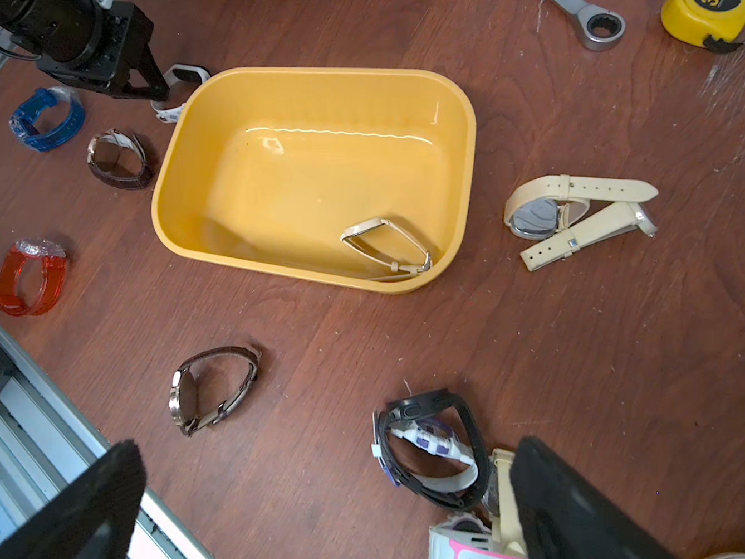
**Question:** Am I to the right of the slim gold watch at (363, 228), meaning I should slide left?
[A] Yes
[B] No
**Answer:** [B] No

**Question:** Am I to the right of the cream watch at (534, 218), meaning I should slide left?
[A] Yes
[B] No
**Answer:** [B] No

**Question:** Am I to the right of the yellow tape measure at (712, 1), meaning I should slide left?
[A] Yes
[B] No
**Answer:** [B] No

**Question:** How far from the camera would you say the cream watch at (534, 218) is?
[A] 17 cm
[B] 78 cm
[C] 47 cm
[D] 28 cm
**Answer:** [D] 28 cm

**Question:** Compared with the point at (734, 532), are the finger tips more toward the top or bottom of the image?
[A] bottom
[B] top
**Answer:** [B] top

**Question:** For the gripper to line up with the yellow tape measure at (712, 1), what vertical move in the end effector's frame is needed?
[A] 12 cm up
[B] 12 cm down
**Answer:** [A] 12 cm up

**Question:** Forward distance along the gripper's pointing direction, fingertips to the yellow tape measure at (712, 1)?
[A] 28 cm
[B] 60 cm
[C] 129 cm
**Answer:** [A] 28 cm

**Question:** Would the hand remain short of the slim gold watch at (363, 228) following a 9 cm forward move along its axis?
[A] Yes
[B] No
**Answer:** [A] Yes

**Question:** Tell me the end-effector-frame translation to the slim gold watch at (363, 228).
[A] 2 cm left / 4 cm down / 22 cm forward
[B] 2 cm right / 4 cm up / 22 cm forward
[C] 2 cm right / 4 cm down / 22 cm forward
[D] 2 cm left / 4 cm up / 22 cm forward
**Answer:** [C] 2 cm right / 4 cm down / 22 cm forward

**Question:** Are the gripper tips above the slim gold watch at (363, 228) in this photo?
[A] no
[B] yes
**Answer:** [A] no

